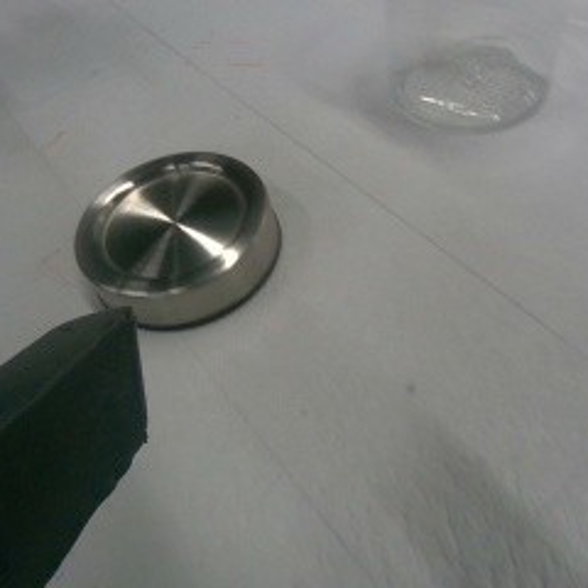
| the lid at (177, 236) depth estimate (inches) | 7.4 |
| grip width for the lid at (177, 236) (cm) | 6.8 |
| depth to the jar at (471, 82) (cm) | 25.6 |
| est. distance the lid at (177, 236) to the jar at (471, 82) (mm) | 160 |
